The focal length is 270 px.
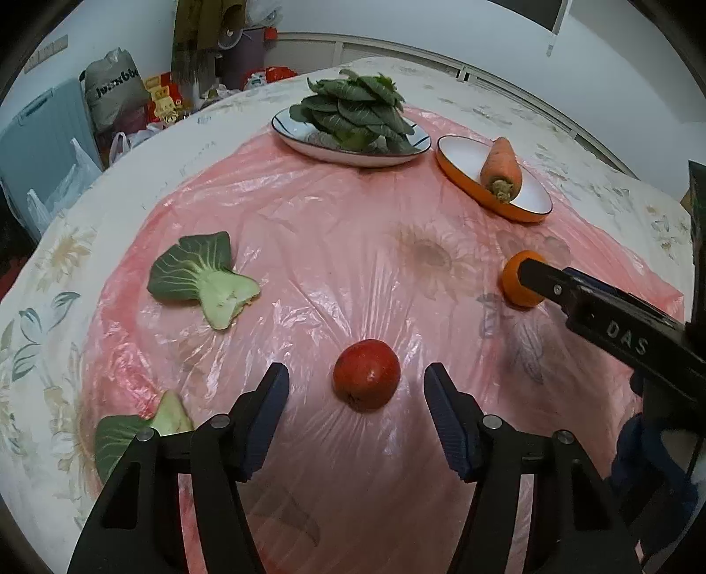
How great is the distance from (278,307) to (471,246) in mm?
157

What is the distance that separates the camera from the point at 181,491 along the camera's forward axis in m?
0.09

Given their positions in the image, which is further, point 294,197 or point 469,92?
point 469,92

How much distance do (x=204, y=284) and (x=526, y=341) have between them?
0.706ft

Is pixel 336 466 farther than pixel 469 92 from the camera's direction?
No

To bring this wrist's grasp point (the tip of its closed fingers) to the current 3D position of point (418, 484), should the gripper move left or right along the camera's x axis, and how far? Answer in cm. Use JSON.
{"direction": "right", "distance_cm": 3.2}

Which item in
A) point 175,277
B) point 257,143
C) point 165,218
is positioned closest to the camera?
point 175,277

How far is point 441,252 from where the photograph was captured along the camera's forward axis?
0.19 metres

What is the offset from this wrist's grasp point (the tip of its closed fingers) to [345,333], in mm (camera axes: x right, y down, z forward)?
(-4, -16, 15)

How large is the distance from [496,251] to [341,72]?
230 mm

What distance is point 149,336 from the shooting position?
0.12m

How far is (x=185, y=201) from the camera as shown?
0.589 ft

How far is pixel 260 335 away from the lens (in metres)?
0.14

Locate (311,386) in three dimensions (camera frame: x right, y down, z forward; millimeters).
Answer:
(-21, 43, 128)

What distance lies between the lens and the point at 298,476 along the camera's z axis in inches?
4.14

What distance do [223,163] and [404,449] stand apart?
0.876 feet

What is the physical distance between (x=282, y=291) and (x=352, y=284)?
4.2 centimetres

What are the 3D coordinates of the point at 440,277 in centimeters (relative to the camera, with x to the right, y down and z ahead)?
(5.9, -1.4, 18.0)

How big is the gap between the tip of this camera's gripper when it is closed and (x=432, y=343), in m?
0.05

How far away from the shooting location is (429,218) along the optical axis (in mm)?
212

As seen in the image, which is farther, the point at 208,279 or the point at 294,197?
the point at 294,197

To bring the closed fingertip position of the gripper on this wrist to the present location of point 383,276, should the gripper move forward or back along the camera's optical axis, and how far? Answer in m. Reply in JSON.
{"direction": "forward", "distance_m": 0.040}

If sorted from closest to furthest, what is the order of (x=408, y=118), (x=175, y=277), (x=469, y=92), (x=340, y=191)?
1. (x=175, y=277)
2. (x=340, y=191)
3. (x=408, y=118)
4. (x=469, y=92)

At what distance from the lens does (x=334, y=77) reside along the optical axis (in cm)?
50.9

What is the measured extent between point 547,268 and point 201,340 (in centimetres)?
20.0

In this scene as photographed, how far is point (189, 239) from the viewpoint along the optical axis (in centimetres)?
15.6

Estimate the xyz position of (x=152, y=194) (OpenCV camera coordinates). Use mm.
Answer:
(-196, -102, 196)
